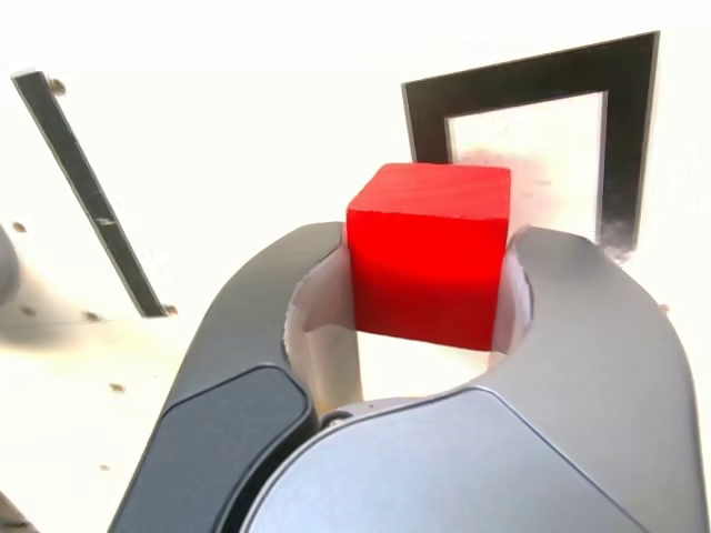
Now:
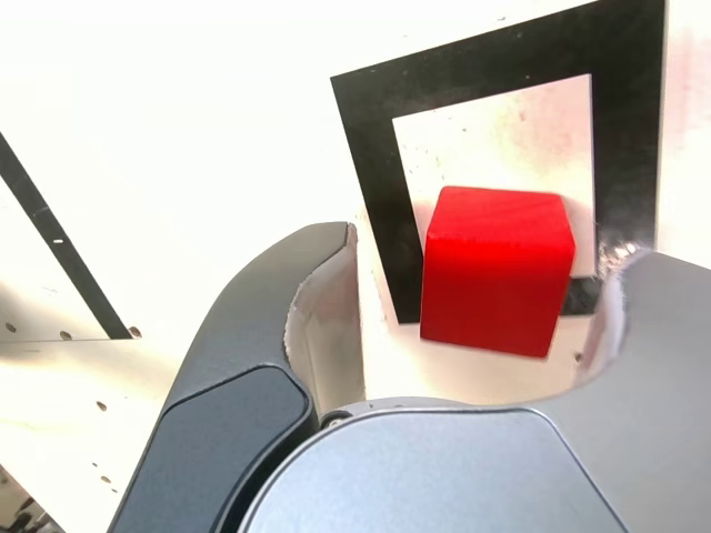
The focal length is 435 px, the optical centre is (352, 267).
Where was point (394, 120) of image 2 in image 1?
[447, 119]
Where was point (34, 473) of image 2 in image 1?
[22, 468]
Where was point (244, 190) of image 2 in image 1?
[307, 175]
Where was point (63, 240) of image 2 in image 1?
[111, 222]
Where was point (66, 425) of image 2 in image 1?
[72, 412]
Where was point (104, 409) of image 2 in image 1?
[121, 391]
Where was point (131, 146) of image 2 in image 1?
[202, 133]
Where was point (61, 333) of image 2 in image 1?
[87, 314]
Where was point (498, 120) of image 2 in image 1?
[532, 123]
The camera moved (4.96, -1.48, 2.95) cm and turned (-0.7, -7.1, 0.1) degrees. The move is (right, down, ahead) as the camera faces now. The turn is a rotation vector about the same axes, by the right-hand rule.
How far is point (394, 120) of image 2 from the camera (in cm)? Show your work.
Match in image 1: (447, 119)
Lens distortion: small
Without the rotation = (447, 119) rotated by (0.7, 7.1, -0.1) degrees = (506, 107)
Parallax in x = 506 − 394 = 112 px
Pixels from centre = 506 − 352 = 154 px
Depth = (focal length × move right − pixels from centre × move ahead) / parallax = (435 × 4.96 − 154 × 2.95) / 112 = (2157.6 − 454.3) / 112 = 1703.3 / 112 = 15.2 cm
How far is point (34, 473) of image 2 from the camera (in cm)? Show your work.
Match in image 1: (22, 468)
Lens distortion: small
Without the rotation = (22, 468) rotated by (0.7, 7.1, -0.1) degrees = (102, 447)
Parallax in x = 102 − 34 = 68 px
Pixels from centre = 102 − 352 = -250 px
Depth = (focal length × move right − pixels from centre × move ahead) / parallax = (435 × 4.96 − (-250) × 2.95) / 68 = (2157.6 − (-737.5)) / 68 = 2895.1 / 68 = 42.6 cm
